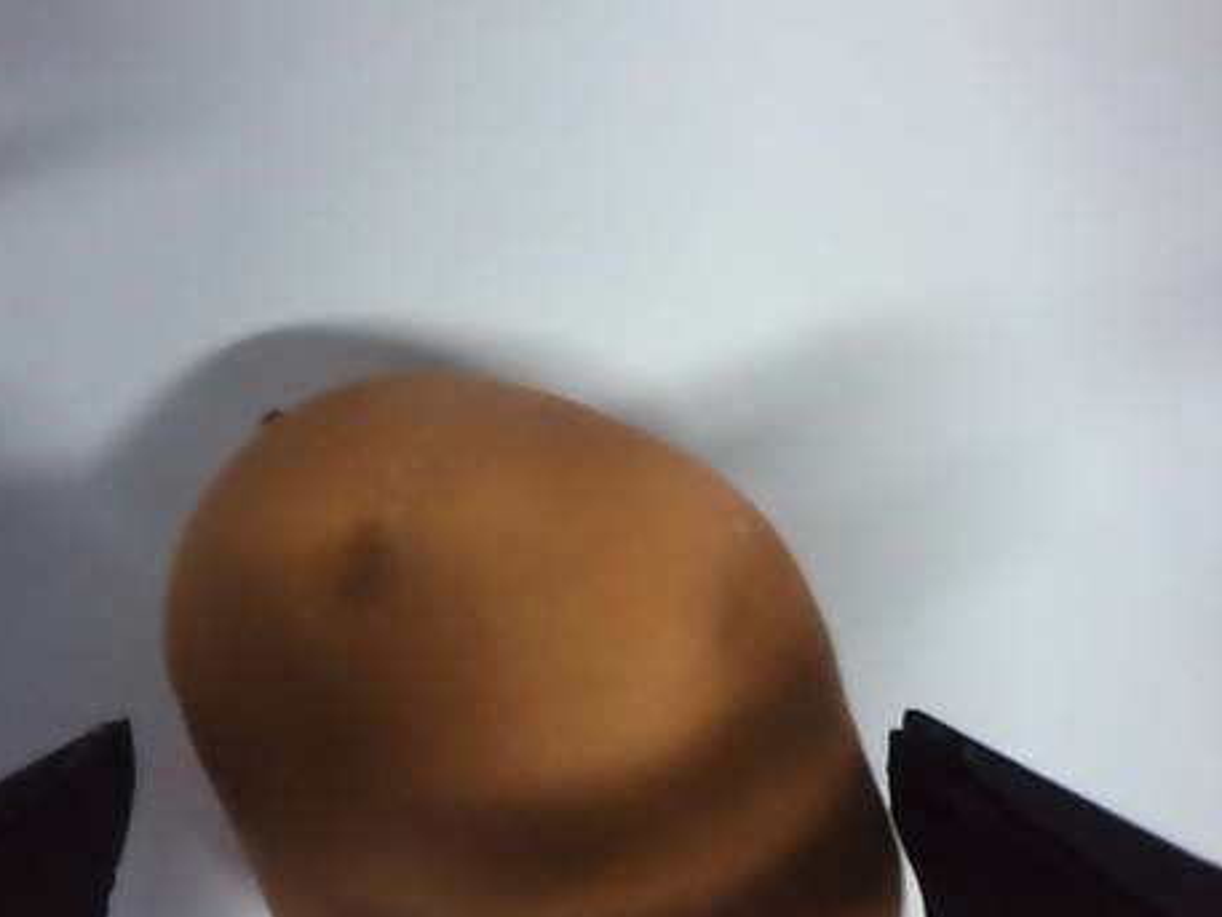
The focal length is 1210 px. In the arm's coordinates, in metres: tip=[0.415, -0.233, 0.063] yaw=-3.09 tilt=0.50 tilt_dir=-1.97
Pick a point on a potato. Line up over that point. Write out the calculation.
Potato: pixel (525, 768)
Going straight down, the gripper lands at: (517, 757)
Gap right in the image ≈ -0.004 m
Gap up in the image ≈ 0.001 m
Image right, in the arm's axes = (cos(yaw), sin(yaw)) = (cos(-3.09), sin(-3.09)) = (-0.999, -0.052)
Image up, in the arm's axes = (-sin(yaw), cos(yaw)) = (0.052, -0.999)
Move = gap right · image right + gap up · image up = -0.004 · (-0.999, -0.052) + 0.001 · (0.052, -0.999) = (0.004, -0.001) m
New position = tip + move = (0.415, -0.233) + (0.004, -0.001) = (0.419, -0.234) m
Length of the move = √(0.004² + (-0.001)²) = 0.004 m
Already lined up (within 0.02 m)? 0.004 < 0.02, so yes
